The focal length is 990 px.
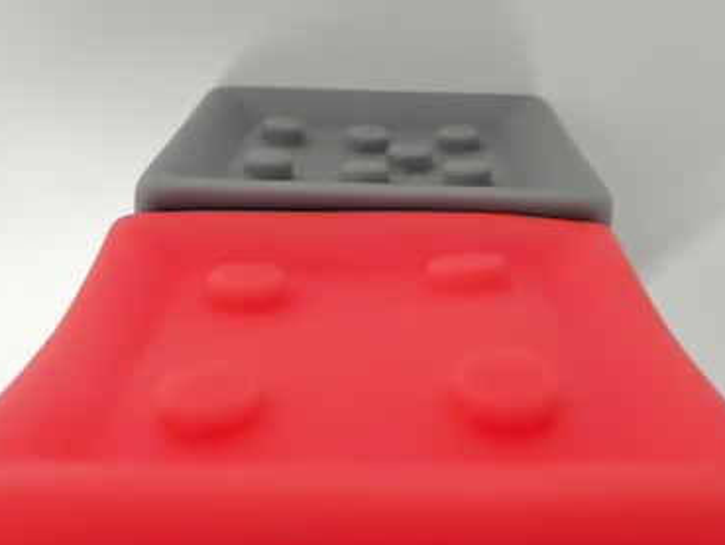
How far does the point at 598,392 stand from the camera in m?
0.075

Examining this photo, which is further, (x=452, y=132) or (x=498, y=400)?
(x=452, y=132)

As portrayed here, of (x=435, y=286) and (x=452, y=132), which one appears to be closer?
(x=435, y=286)

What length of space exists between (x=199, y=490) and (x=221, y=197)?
0.052m

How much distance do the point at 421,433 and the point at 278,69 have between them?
0.099 m

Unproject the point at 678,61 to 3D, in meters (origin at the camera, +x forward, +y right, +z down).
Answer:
(0.155, 0.050, -0.033)

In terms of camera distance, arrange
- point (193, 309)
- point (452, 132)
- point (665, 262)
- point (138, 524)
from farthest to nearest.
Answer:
point (665, 262), point (452, 132), point (193, 309), point (138, 524)

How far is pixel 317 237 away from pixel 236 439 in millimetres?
31

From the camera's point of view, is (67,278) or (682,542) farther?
(67,278)

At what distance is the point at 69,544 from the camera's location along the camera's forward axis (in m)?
0.064

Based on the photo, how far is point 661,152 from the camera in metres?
0.160

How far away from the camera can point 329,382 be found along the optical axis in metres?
0.075

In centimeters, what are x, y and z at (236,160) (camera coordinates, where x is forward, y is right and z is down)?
(12.7, -1.6, -1.4)

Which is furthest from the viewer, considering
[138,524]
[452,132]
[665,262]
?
[665,262]

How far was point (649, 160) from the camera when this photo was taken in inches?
6.32

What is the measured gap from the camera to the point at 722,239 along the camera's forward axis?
0.165 m

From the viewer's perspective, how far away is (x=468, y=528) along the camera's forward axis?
64 mm

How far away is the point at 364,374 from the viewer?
7.6 centimetres

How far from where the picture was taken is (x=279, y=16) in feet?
0.504

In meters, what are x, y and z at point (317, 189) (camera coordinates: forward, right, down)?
(0.112, -0.005, -0.009)

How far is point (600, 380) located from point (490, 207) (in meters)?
0.037
